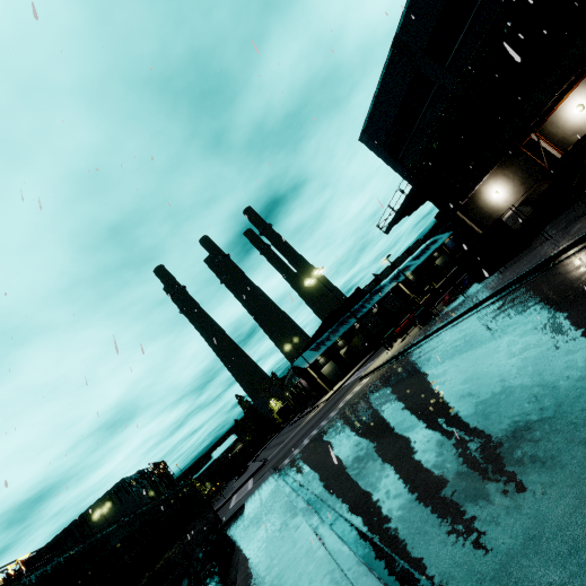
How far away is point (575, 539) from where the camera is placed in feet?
11.0

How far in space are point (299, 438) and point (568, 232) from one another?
30035mm

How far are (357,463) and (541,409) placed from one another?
731cm

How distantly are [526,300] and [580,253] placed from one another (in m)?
2.06

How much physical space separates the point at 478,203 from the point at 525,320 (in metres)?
19.6

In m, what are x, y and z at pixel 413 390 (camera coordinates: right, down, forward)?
(4.69, 3.76, 13.76)

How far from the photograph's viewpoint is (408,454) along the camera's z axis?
8.68m

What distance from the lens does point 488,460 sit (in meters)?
5.66

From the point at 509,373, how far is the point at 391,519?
13.1 ft

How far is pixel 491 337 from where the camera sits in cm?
1119

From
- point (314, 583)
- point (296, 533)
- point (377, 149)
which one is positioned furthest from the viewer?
point (377, 149)

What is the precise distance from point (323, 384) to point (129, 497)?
47.3 meters

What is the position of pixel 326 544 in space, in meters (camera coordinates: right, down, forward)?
(0.71, 5.11, 7.27)

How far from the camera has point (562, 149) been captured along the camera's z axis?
20260 mm

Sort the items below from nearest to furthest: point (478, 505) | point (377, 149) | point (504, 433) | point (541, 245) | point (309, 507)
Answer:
1. point (478, 505)
2. point (504, 433)
3. point (309, 507)
4. point (541, 245)
5. point (377, 149)

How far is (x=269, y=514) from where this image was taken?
1491cm

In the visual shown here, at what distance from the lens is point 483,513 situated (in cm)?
471

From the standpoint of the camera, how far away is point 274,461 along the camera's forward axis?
124ft

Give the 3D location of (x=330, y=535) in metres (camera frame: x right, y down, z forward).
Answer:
(0.80, 5.10, 7.52)

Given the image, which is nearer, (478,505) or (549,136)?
(478,505)

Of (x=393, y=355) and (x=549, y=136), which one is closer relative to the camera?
(x=549, y=136)

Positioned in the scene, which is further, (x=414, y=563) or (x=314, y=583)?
(x=314, y=583)

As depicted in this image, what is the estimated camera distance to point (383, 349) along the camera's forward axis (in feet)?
150
